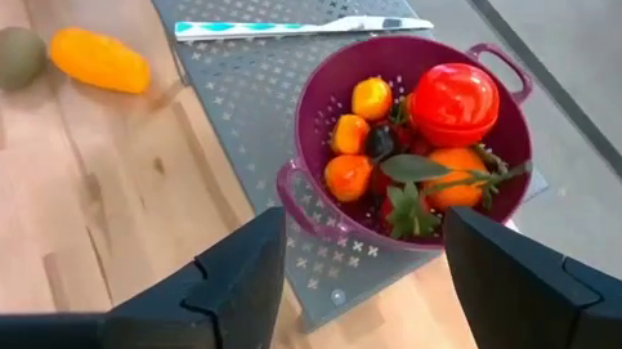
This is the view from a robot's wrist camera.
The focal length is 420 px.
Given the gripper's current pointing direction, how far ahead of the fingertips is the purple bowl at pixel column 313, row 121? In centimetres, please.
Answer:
18.0
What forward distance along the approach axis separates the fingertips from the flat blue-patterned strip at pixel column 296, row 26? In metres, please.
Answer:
0.289
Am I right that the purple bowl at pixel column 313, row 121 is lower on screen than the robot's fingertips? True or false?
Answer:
False
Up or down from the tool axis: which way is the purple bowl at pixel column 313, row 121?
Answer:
down
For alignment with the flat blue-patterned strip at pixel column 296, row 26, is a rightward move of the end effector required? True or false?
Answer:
False
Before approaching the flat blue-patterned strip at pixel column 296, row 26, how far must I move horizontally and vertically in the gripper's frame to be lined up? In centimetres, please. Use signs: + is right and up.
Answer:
(-4.4, 3.4)
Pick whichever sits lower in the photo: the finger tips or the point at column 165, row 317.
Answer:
The point at column 165, row 317
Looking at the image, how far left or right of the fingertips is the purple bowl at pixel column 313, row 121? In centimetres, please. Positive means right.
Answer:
-2.5
